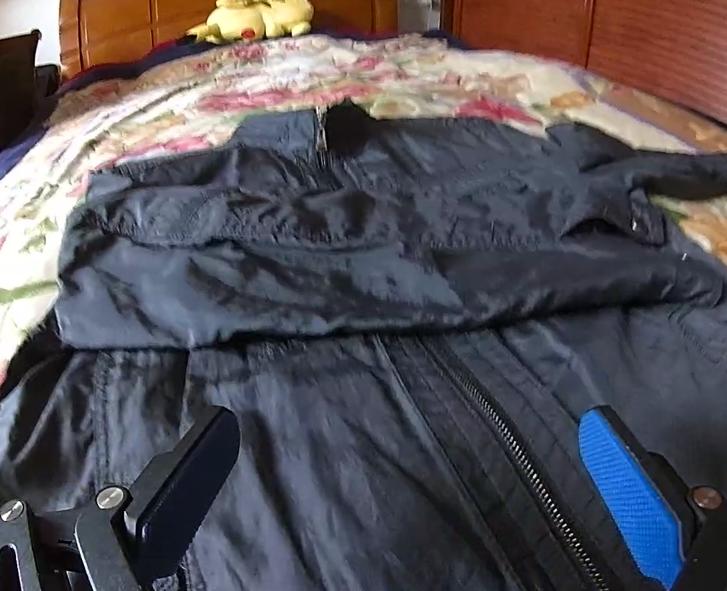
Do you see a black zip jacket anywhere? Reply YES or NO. YES
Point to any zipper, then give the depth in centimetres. (512, 437), 15 cm
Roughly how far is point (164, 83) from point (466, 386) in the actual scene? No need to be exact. They're about 122 cm apart.
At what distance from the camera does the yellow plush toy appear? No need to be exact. Looks like 116 cm.
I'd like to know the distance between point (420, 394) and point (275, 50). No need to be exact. approx 132 cm
